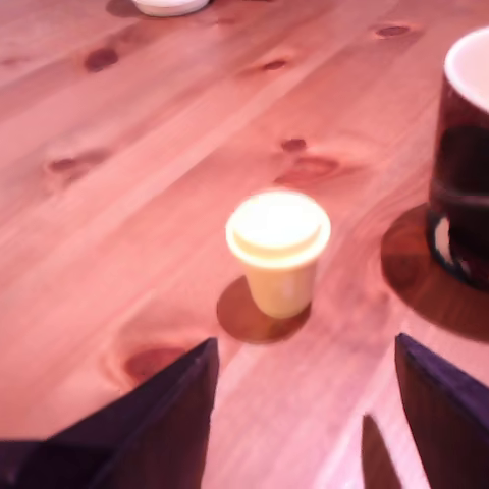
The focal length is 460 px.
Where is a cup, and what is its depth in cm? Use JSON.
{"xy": [279, 229], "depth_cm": 15.3}
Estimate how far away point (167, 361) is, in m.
0.169
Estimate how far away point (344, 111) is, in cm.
28.9
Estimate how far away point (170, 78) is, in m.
0.331
